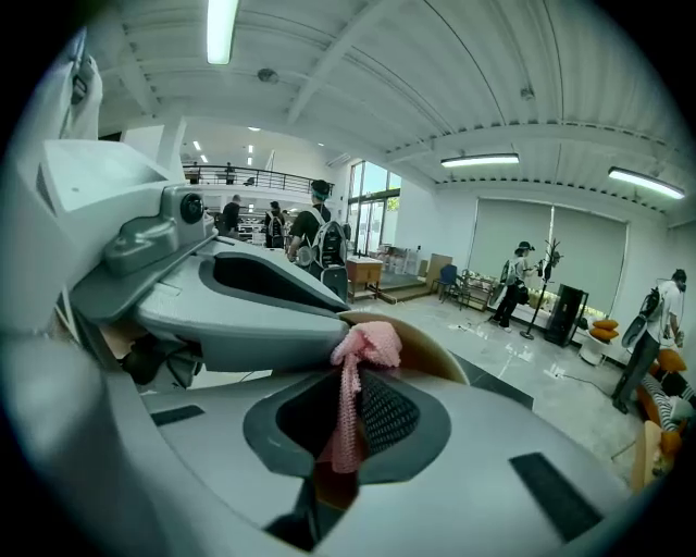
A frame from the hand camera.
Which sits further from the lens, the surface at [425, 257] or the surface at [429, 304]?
The surface at [425, 257]
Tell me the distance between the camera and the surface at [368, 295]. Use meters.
3.25 metres
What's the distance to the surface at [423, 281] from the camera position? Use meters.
4.37 metres
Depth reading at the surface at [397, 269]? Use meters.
4.55 metres
